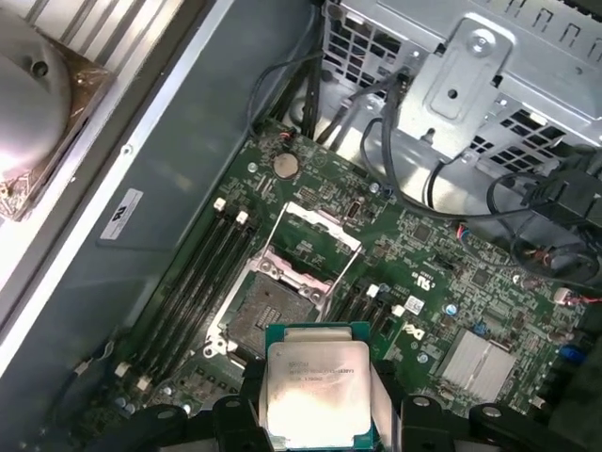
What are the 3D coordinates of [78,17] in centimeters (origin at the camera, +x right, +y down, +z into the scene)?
(-20.6, -19.9, 34.5)

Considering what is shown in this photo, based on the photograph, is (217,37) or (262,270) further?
(262,270)

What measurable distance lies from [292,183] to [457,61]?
14.5 centimetres

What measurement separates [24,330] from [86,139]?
9.17 inches

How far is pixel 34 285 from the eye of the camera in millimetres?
155

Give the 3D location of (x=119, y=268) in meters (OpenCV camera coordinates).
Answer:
(-0.110, 0.024, 0.228)

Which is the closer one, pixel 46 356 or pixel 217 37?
pixel 217 37

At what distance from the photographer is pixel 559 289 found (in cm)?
29.6

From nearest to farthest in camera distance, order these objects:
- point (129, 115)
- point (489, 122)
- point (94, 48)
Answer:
point (129, 115)
point (489, 122)
point (94, 48)

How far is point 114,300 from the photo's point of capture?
24.9 cm

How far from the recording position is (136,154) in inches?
6.29

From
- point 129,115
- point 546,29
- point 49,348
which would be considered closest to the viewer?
point 129,115

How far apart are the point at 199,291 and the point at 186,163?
0.110 metres

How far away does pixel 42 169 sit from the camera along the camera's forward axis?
32.5cm

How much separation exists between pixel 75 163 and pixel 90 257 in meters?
0.187

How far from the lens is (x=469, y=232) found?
11.13 inches

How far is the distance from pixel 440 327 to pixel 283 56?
9.73 inches

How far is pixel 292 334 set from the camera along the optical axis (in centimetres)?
16.2

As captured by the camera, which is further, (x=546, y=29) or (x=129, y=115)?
(x=546, y=29)

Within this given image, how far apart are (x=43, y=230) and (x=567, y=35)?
1.003 ft

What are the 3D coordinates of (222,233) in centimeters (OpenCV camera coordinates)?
(-6.1, 0.2, 30.1)

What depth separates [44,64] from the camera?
0.310m

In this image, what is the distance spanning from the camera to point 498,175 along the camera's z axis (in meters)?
0.321
